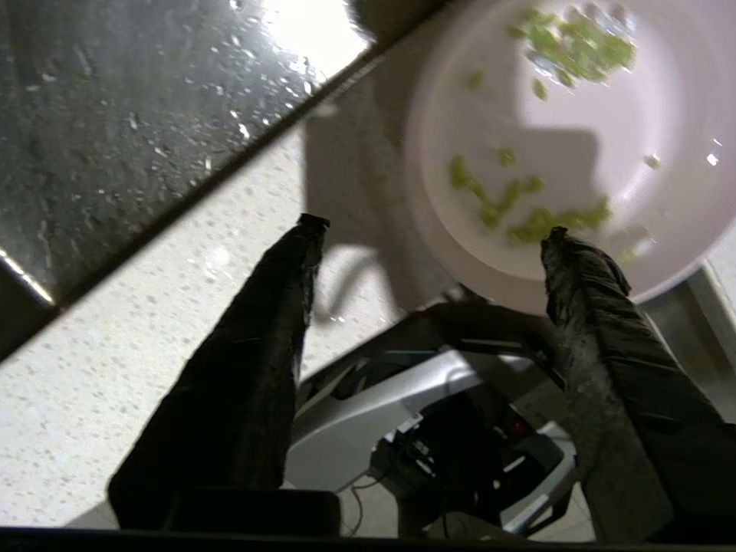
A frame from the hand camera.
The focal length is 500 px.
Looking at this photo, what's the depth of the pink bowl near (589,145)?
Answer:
around 21.1 cm
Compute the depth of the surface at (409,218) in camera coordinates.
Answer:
around 23.1 cm
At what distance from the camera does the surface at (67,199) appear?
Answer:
around 47.0 cm
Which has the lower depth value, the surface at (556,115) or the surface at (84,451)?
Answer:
the surface at (556,115)
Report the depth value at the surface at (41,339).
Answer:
around 27.4 cm
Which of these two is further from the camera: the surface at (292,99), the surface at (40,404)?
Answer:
the surface at (292,99)
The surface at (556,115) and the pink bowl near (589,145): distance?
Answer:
around 1.9 cm
